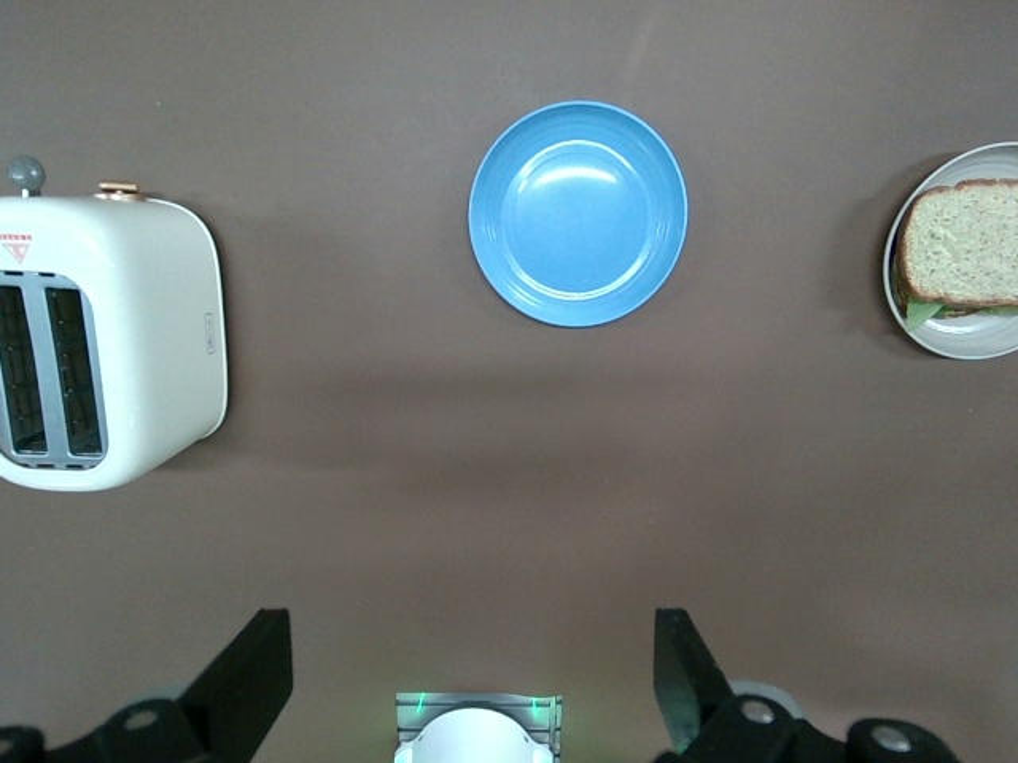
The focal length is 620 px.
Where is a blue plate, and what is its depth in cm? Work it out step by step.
Position in the image: (578, 213)
Edge pixels: (578, 100), (578, 328)
Apparent span = 328 - 100 = 228 px
Real span ≈ 20.2 cm
Distance = focal length * real span / apparent span = 620 * 20.2 / 228 = 54.9 cm
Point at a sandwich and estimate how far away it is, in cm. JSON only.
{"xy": [964, 247], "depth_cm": 54.2}
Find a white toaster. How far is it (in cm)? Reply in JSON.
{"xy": [104, 342], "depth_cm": 44.6}
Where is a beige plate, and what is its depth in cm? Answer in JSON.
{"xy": [955, 342], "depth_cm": 60.1}
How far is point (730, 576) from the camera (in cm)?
68.4
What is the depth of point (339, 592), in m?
0.688
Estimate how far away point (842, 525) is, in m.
0.668
